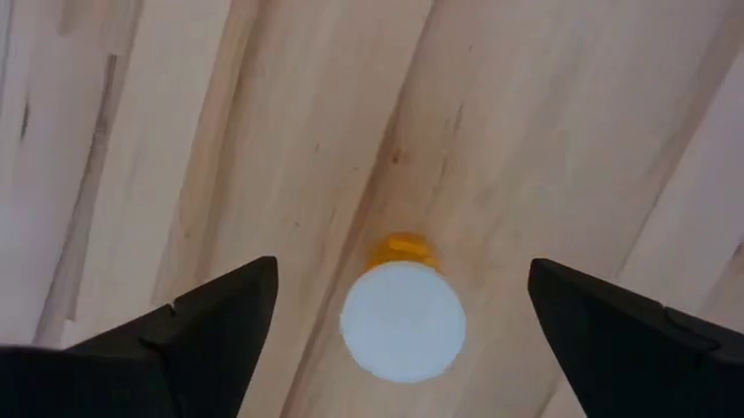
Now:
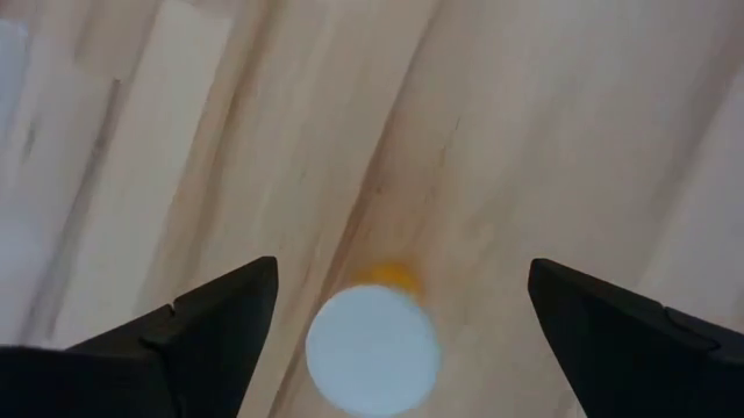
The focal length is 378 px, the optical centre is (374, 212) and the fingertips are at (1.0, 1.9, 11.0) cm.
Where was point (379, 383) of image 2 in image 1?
[410, 352]
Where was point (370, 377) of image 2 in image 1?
[401, 347]
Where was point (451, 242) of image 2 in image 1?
[465, 212]
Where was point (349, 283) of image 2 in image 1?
[367, 254]
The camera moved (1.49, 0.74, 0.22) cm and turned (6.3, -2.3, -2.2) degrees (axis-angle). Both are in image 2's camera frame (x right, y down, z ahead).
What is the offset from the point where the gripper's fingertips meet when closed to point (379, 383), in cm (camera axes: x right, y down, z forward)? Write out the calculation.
Same point in image 1: (410, 352)
Lens distortion: small
Without the rotation = (410, 352) rotated by (-6.3, 2.3, 2.2) degrees = (421, 404)
Shift in x = 421 - 379 = 42 px
Pixels from centre = 421 - 374 = 47 px
Depth = (focal length * move right - pixels from centre * move ahead) / shift = (378 * 1.49 - 47 * 0.22) / 42 = (563.22 - 10.34) / 42 = 552.88 / 42 = 13.2 cm
Right of the camera = (x - centre x) * depth / focal length = (379 - 374) * 13.2 / 378 = 0.2 cm
Down from the camera = (y - centre y) * depth / focal length = (383 - 212) * 13.2 / 378 = 6.0 cm
Offset = (right, down, depth) - fingertips = (0.2, 6.0, 13.2) - (1.0, 1.9, 11.0) = (-0.8, 4.1, 2.2) cm
Between the fingers? no
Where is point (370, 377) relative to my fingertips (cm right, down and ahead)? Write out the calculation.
Same point in image 1: (401, 347)
Lens distortion: small
Without the rotation = (401, 347) rotated by (-6.3, 2.3, 2.2) degrees = (412, 398)
Shift in x = 412 - 370 = 42 px
Pixels from centre = 412 - 374 = 38 px
Depth = (focal length * move right - pixels from centre * move ahead) / shift = (378 * 1.49 - 38 * 0.22) / 42 = (563.22 - 8.36) / 42 = 554.86 / 42 = 13.2 cm
Right of the camera = (x - centre x) * depth / focal length = (370 - 374) * 13.2 / 378 = -0.1 cm
Down from the camera = (y - centre y) * depth / focal length = (377 - 212) * 13.2 / 378 = 5.8 cm
Offset = (right, down, depth) - fingertips = (-0.1, 5.8, 13.2) - (1.0, 1.9, 11.0) = (-1.1, 3.9, 2.2) cm
Between the fingers? no
